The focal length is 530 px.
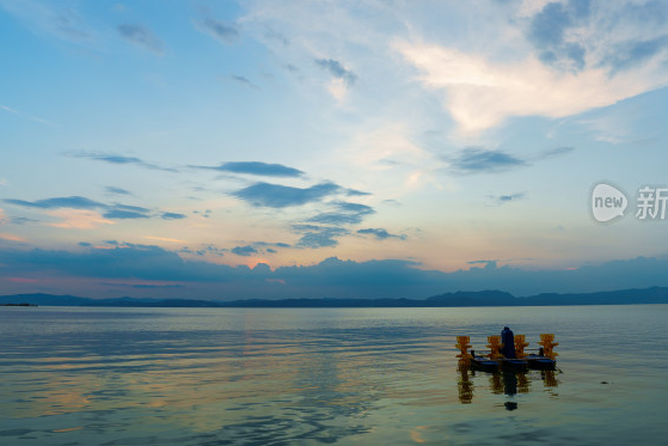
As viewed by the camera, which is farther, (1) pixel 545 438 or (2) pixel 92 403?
(2) pixel 92 403

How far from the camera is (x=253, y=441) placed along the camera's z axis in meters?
19.3

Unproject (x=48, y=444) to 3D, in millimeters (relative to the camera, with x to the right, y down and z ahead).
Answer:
(-9884, 7726, 19688)

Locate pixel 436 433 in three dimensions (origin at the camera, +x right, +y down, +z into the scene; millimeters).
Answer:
(3937, 7984, 20028)

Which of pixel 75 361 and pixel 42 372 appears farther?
pixel 75 361

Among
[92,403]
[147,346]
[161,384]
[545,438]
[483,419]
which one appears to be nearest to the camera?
[545,438]

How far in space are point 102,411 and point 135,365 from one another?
2087 centimetres

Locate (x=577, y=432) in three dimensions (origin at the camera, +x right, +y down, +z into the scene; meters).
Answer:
(9.38, 8.06, 19.84)

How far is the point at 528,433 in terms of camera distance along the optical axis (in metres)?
19.8

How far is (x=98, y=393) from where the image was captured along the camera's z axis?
99.2 feet

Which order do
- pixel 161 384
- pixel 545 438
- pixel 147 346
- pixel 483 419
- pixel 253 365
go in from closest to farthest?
pixel 545 438
pixel 483 419
pixel 161 384
pixel 253 365
pixel 147 346

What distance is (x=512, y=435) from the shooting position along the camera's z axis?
19.5 metres

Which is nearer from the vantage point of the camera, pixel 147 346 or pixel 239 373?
pixel 239 373

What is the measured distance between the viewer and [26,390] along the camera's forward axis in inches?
1236

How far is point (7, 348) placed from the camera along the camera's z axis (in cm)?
6118

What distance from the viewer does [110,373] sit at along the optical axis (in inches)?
1551

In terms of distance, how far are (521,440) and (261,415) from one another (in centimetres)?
1121

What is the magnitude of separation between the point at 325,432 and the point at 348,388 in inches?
447

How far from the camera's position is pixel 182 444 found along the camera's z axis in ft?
63.4

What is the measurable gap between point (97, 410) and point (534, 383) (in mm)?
24918

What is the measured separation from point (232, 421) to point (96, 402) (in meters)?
8.98

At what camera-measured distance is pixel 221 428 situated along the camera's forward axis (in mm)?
21523

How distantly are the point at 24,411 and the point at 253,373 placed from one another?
16.3 metres
